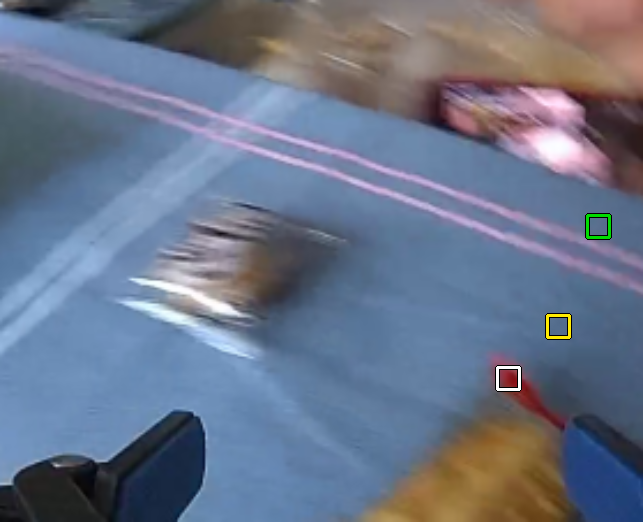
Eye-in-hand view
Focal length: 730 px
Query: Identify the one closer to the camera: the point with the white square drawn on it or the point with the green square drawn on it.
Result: the point with the white square drawn on it
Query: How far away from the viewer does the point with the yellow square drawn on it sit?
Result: 0.247 meters
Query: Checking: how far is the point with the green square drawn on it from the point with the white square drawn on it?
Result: 0.099 meters
